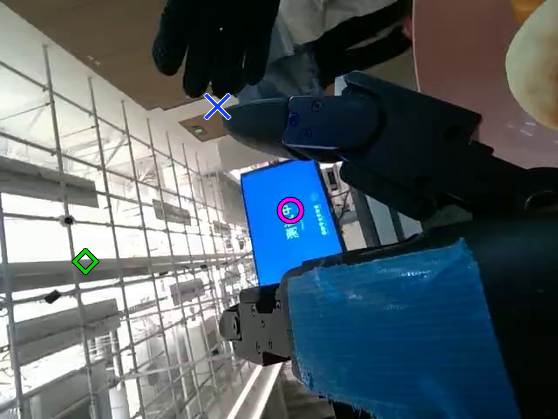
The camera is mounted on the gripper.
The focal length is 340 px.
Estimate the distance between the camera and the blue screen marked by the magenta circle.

1.39 metres

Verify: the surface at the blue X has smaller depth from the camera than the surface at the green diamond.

no

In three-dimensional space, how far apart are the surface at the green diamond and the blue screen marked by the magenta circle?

2.21 metres

